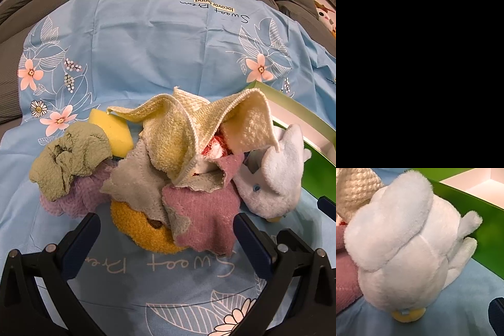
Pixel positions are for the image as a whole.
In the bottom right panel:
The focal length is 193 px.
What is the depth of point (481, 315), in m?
0.148
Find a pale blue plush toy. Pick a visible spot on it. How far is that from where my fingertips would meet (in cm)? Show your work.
Where the fingertips would meet: pixel (409, 295), depth ~ 12.9 cm
Pale blue plush toy: pixel (406, 248), depth ~ 12.2 cm
Forward = object depth - fingertip depth = 12.2 - 12.9 = -0.7 cm
Right of the fingertips ~ -0.2 cm
Down from the fingertips ~ -3.3 cm
Total distance = sqrt(forward**2 + right**2 + down**2) = sqrt((-0.7)**2 + (-0.2)**2 + (-3.3)**2) = 3.4 cm
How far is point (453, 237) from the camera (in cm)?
13.7
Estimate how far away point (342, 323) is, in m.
0.158
